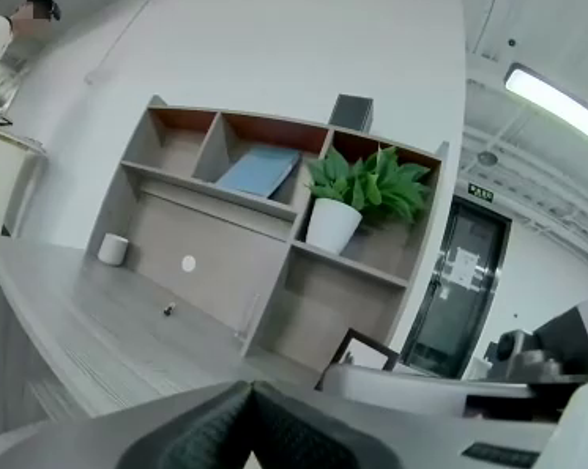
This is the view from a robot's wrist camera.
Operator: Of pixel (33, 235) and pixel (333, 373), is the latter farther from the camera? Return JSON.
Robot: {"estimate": false}
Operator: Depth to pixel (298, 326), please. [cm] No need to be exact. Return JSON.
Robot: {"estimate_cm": 58}
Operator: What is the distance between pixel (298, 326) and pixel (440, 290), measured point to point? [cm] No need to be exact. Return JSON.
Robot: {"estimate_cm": 311}
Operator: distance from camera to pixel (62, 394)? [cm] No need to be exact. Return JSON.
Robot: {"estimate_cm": 14}
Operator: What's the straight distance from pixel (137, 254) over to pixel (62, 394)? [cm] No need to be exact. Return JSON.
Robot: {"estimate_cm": 64}
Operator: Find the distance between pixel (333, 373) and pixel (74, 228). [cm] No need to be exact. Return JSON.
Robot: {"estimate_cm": 126}
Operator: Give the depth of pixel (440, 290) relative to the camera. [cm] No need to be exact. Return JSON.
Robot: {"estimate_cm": 295}
